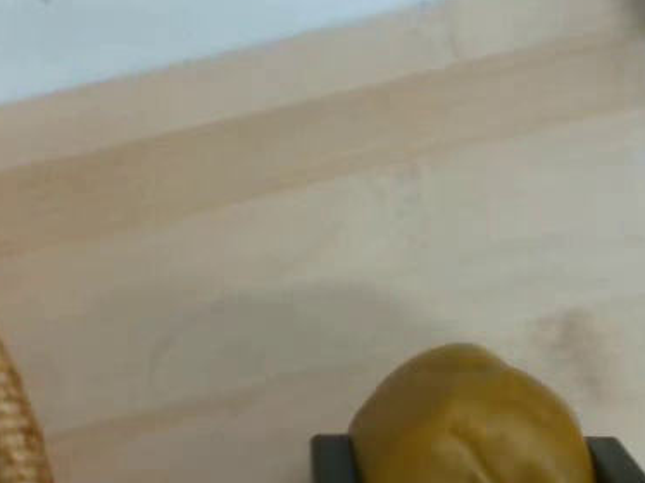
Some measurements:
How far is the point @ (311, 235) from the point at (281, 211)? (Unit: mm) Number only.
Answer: 10
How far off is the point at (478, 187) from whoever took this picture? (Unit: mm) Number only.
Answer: 273
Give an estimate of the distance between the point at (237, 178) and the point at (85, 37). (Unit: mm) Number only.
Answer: 63
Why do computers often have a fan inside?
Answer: The fan moves air over hot parts, such as the processor, to keep them from overheating.
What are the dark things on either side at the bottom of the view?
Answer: The gripper's fingers
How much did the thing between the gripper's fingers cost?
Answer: I can't tell its price from a photo.
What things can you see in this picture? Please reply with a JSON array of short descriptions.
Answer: ["shiny brownish-yellow rounded object", "black gripper fingers", "pale wooden surface", "woven-looking tan object at the left edge", "whitish area at the top"]
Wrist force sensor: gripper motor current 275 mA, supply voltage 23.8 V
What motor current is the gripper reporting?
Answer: 275 mA
